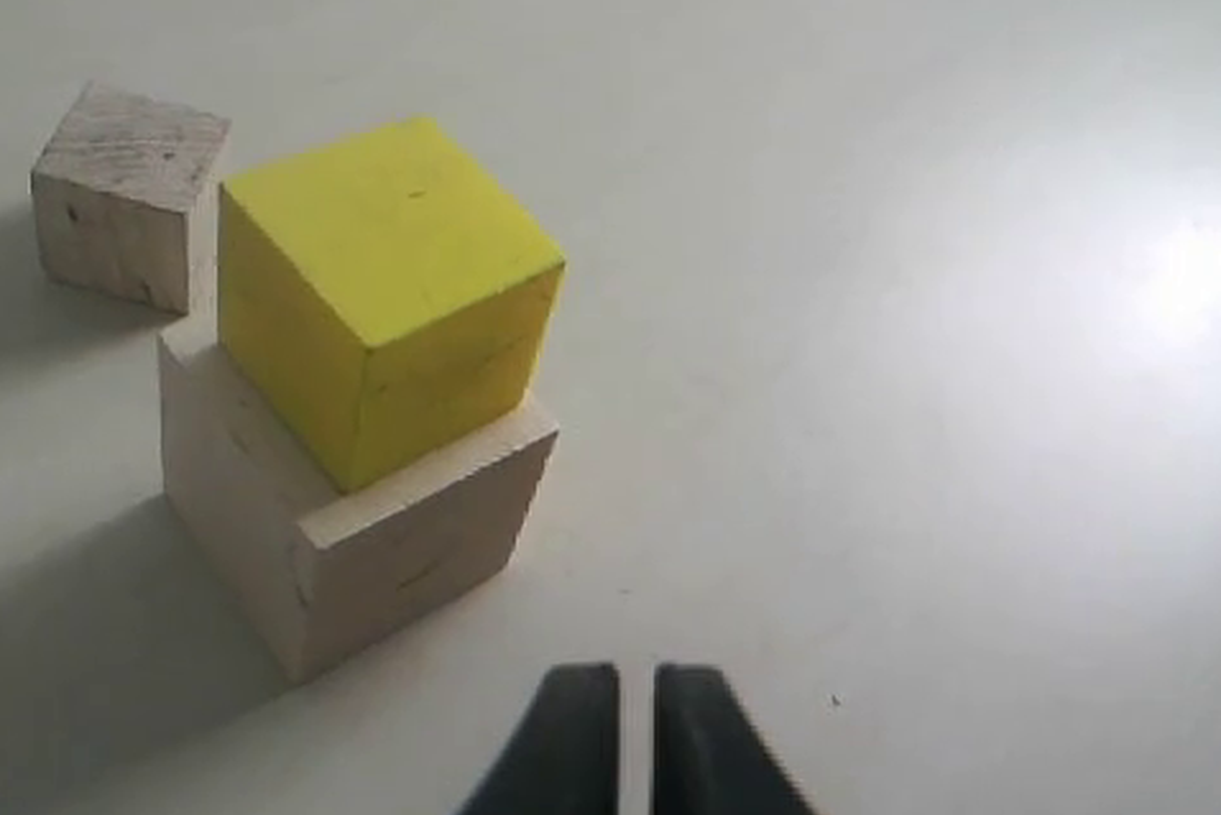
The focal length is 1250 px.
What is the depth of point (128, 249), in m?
0.421
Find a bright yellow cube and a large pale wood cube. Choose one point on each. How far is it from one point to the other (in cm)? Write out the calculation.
Bright yellow cube: pixel (384, 300), depth ~ 28.7 cm
Large pale wood cube: pixel (374, 532), depth ~ 32.5 cm
Offset across the image ~ 5.7 cm
Depth offset = 32.5 - 28.7 = 3.8 cm
Straight-line distance = sqrt(offset across the image**2 + depth offset**2) = sqrt(5.7**2 + 3.8**2) = 6.9 cm
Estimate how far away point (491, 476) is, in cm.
34.8
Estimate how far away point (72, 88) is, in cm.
49.5
